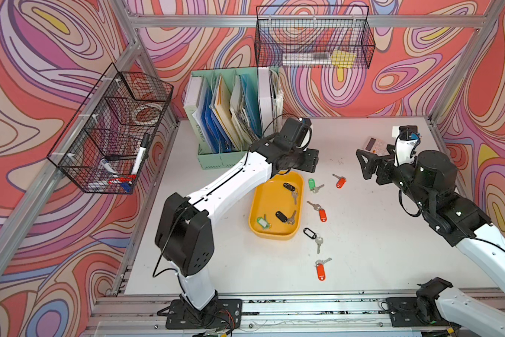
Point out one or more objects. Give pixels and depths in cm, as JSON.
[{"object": "key with black white tag", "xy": [306, 231], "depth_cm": 90.2}, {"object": "yellow sticky note pad", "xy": [340, 57], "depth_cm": 93.1}]
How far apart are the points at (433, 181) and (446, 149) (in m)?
0.769
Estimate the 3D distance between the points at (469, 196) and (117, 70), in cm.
128.5
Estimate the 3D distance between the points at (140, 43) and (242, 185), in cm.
74.1
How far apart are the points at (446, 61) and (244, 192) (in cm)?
95.6
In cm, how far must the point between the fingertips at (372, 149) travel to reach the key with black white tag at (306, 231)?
36.7
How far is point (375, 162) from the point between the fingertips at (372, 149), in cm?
10.1
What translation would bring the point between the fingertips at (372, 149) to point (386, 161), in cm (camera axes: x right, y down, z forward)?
0.1, 2.5, -10.4
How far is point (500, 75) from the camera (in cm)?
86.4
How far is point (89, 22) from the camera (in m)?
0.755
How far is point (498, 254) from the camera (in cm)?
45.5
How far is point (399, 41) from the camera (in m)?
1.000
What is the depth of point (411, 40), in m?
0.994
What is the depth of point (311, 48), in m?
1.025
